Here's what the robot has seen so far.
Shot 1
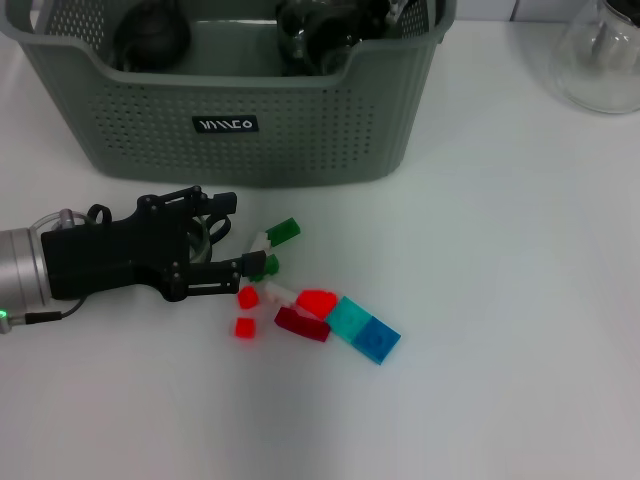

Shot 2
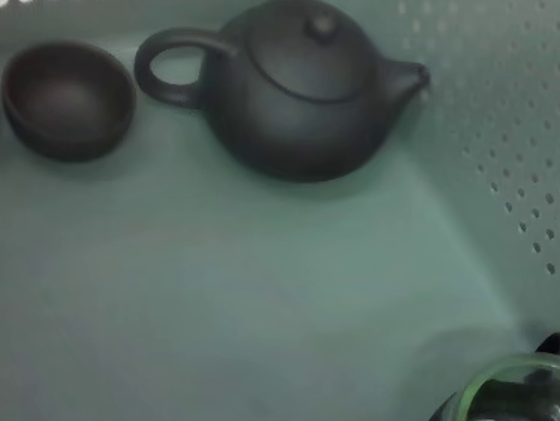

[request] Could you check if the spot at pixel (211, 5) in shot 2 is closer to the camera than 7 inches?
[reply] No
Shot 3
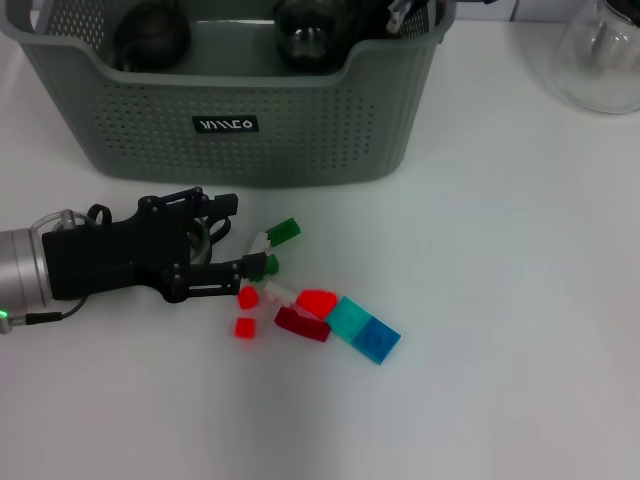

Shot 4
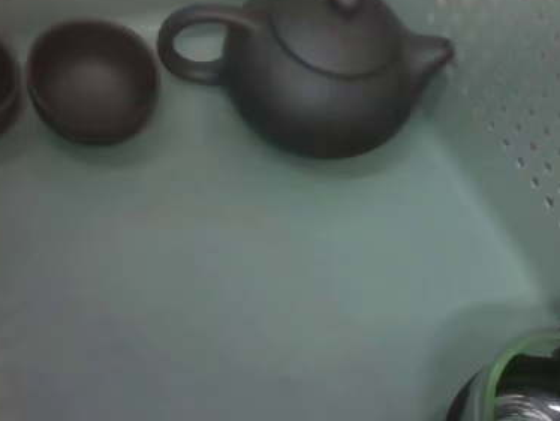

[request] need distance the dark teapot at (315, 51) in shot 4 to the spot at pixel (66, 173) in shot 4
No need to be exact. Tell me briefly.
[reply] roughly 4 inches
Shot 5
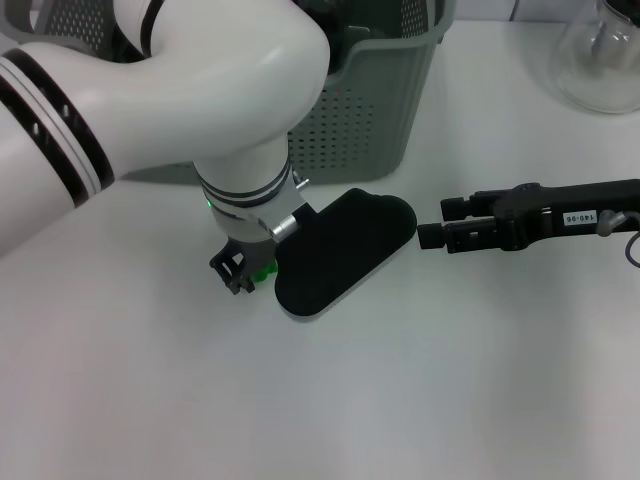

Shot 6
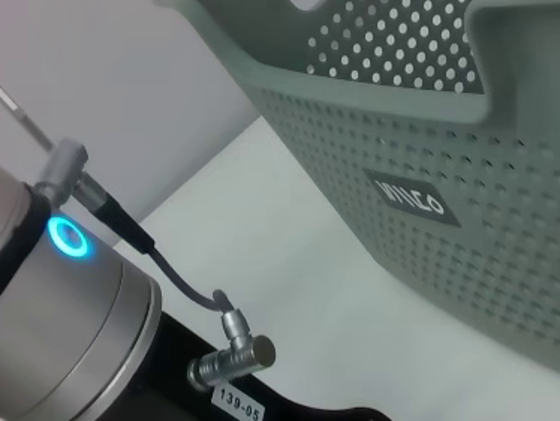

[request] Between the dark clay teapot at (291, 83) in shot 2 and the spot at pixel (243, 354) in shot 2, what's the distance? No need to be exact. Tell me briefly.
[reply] Estimated: 4 inches.
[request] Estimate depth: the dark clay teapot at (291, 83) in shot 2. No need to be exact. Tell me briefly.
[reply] Close to 14 inches.
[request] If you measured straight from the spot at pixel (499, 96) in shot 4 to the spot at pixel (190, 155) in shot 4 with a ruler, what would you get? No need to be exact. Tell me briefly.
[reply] Around 5 inches.
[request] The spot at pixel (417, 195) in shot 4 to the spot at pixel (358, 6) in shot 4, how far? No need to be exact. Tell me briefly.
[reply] About 3 inches.
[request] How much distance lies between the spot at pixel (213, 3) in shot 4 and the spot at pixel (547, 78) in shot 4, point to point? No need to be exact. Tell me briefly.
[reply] Estimated: 5 inches.
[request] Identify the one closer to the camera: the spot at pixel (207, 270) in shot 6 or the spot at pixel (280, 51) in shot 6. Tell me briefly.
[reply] Going with the spot at pixel (280, 51) in shot 6.
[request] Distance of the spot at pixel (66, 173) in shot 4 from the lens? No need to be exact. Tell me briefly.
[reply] About 14 inches.
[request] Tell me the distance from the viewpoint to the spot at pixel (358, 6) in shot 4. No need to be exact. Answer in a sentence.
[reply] It's 14 inches away.
